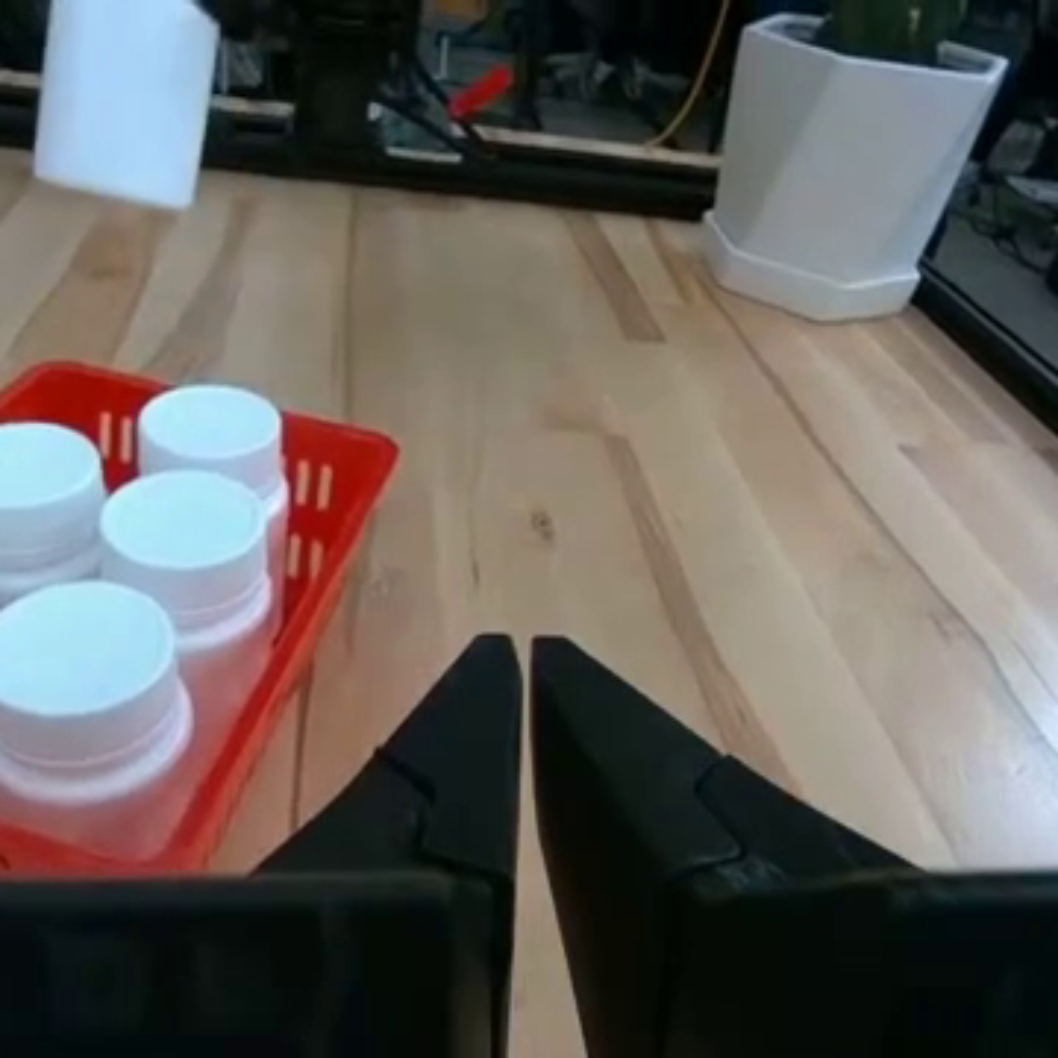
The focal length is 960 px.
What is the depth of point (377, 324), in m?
0.47
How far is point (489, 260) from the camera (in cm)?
55.8
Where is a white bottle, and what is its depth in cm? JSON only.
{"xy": [77, 650], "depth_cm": 17.7}
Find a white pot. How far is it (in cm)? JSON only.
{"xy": [853, 130], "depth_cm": 48.8}
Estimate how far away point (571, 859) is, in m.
0.09
